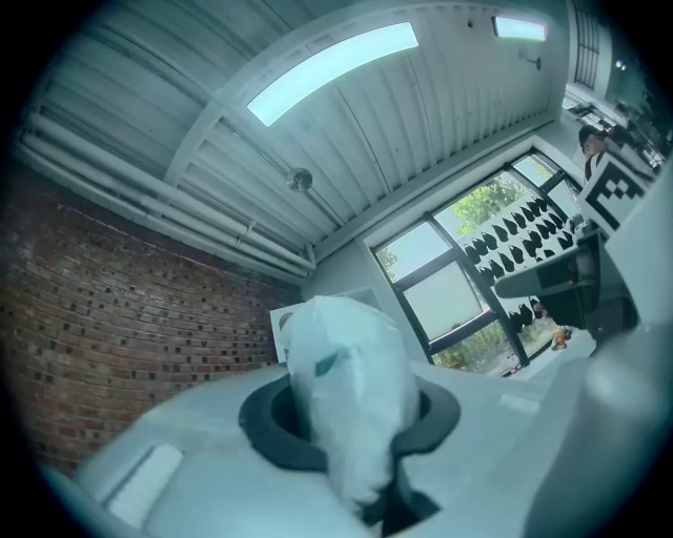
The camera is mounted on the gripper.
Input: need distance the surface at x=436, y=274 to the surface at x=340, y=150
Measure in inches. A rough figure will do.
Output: ~68in
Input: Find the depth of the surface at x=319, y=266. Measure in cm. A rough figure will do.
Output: ~224cm
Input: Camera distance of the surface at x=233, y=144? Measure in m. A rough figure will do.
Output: ~0.92m
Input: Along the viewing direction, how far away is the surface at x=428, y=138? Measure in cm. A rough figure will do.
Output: ~126cm
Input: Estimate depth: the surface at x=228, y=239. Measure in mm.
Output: ~1230mm
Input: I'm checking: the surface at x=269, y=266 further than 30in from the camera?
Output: yes
